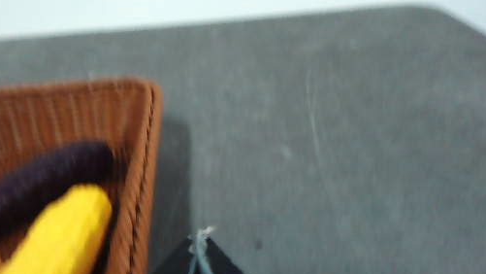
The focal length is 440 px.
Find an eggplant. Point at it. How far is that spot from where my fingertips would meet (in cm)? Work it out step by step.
Where the fingertips would meet: pixel (202, 246), depth ≈ 13.4 cm
Eggplant: pixel (11, 202), depth ≈ 29.9 cm
Ahead = object depth - fingertip depth = 29.9 - 13.4 = 16.5 cm
Right of the fingertips ≈ -13.0 cm
Down from the fingertips ≈ 0.2 cm
Total distance = √(ahead² + right² + down²) = √(16.5² + (-13.0)² + 0.2²) = 21.0 cm
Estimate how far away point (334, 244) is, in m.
0.306
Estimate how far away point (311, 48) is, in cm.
59.5
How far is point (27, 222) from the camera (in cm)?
31.4
